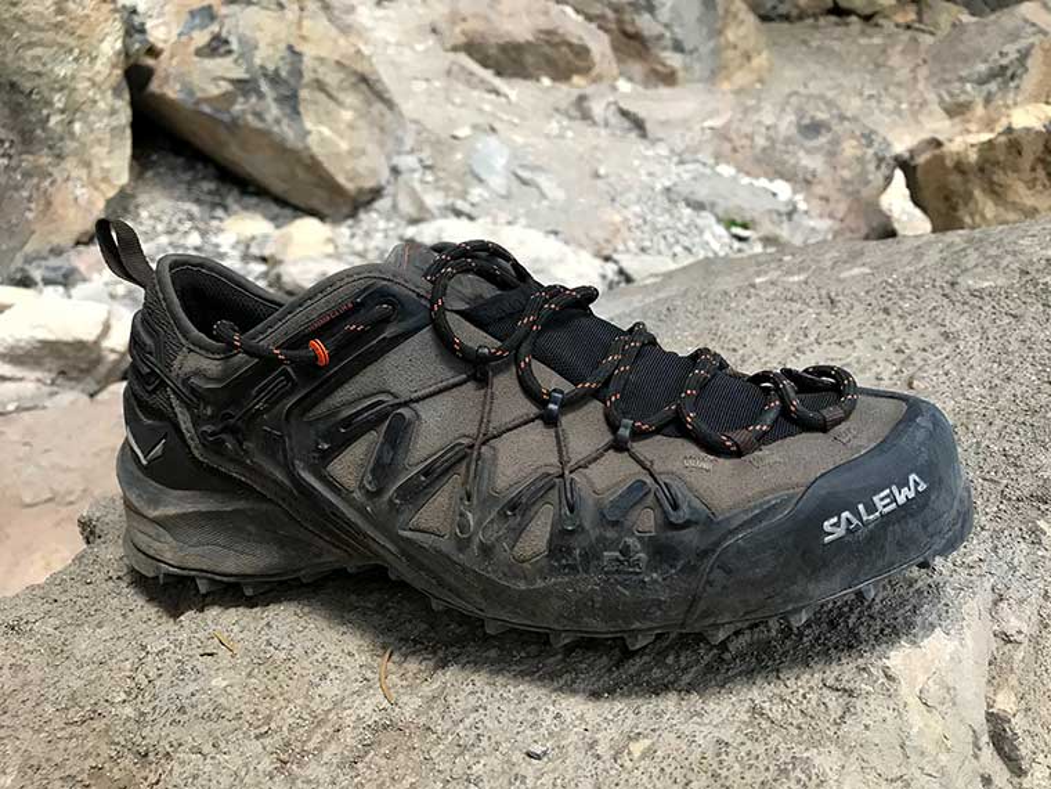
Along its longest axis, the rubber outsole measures twenty-nine centimetres.
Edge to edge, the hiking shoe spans twelve centimetres.
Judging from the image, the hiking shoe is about twenty-eight centimetres long.
